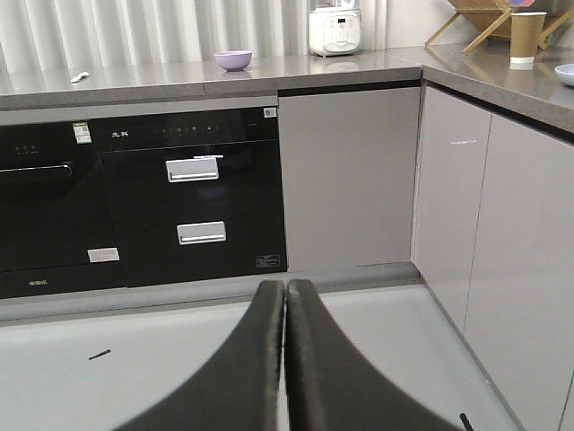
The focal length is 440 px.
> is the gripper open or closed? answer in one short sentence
it looks closed, with the two dark fingers right next to each other.
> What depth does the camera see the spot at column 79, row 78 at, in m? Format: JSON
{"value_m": 1.52}
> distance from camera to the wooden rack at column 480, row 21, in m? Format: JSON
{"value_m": 1.77}
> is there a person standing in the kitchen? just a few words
no, nobody's in view
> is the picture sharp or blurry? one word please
sharp
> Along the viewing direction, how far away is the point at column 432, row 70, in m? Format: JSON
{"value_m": 1.31}
